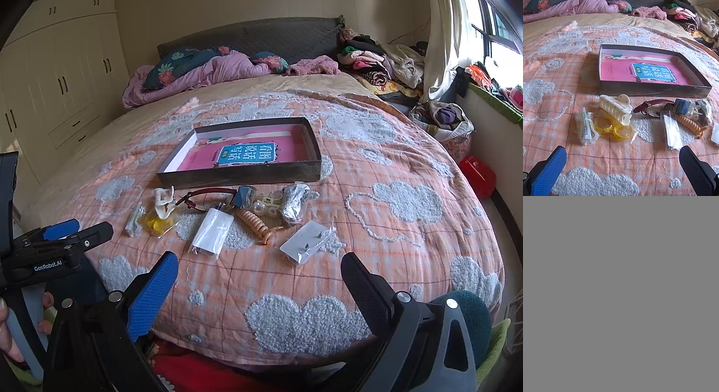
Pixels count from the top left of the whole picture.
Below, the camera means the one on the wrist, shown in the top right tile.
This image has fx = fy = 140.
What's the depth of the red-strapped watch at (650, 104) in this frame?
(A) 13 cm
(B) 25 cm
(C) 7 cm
(B)
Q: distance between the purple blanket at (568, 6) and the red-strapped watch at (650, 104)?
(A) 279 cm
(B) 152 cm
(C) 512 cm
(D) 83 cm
(B)
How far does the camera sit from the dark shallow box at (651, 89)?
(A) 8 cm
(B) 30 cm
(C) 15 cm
(B)
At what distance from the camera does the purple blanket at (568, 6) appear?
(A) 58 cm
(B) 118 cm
(B)
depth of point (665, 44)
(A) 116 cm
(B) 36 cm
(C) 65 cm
(C)
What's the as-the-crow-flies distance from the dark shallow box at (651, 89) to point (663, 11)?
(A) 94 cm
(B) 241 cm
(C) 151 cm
(C)
